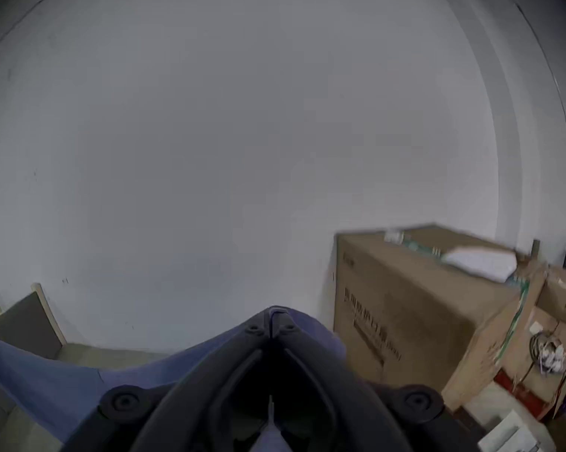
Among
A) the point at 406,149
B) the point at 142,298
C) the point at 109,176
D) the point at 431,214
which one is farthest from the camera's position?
the point at 431,214

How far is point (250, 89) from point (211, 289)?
0.766 metres

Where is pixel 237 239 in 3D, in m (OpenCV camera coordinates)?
(-0.164, 0.048, 0.748)

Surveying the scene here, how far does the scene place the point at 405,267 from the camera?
45.4cm

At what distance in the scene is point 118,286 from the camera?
0.683 metres

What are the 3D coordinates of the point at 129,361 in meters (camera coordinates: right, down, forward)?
(-0.694, 0.626, 0.658)

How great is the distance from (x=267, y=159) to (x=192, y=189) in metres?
0.283

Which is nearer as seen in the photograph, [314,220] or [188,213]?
[188,213]

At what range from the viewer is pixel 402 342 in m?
0.396

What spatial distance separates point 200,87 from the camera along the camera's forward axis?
615 mm

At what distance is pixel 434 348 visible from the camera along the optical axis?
29.5 centimetres

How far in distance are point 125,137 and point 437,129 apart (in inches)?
54.16

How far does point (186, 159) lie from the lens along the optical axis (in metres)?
0.659

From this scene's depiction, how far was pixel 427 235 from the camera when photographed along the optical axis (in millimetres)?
756

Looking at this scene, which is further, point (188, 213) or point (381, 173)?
point (381, 173)

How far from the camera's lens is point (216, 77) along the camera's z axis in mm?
617

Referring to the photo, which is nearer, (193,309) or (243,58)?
(243,58)

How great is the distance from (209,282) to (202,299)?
0.087 m

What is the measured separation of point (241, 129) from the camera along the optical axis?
67.5 centimetres

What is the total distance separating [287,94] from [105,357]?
1419mm

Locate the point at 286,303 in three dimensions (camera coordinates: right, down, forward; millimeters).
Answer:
(16, 322, 835)

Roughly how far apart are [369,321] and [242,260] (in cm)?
48.6

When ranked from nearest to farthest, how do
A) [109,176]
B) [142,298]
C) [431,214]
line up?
[109,176] < [142,298] < [431,214]
